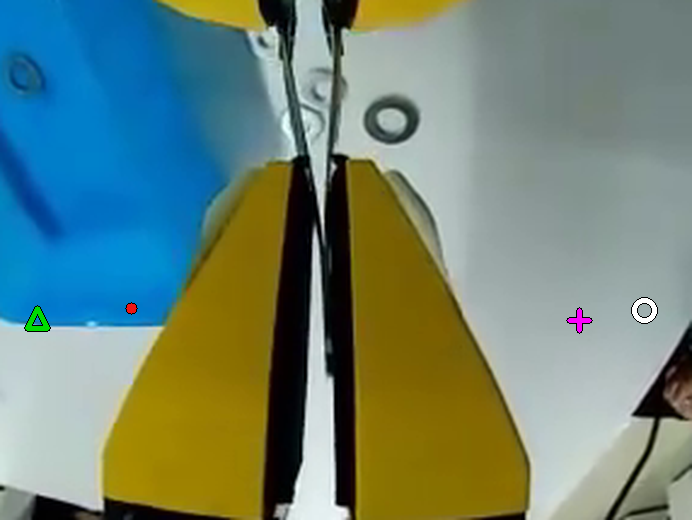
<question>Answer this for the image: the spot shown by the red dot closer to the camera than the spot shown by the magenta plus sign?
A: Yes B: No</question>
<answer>A</answer>
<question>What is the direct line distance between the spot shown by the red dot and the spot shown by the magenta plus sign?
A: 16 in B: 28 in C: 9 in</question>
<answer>C</answer>
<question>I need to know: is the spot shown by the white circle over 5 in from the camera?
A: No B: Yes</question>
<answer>B</answer>
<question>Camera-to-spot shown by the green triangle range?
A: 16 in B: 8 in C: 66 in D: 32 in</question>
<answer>B</answer>
